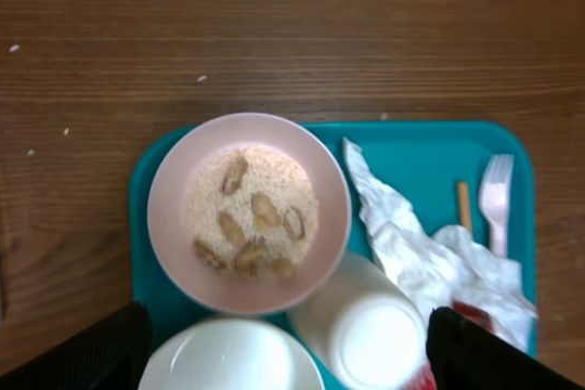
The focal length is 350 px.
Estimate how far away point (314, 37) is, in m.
0.26
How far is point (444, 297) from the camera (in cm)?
24.7
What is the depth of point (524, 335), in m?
0.27
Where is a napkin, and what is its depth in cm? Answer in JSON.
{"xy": [443, 269], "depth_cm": 25.3}
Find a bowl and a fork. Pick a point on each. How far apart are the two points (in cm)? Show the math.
Bowl: pixel (236, 294), depth ≈ 22.4 cm
Fork: pixel (493, 202), depth ≈ 28.1 cm
Offset in the image plane ≈ 20.5 cm
Depth offset = 28.1 − 22.4 = 5.7 cm
Straight-line distance = √(offset in the image plane² + depth offset²) = √(20.5² + 5.7²) = 21.3 cm
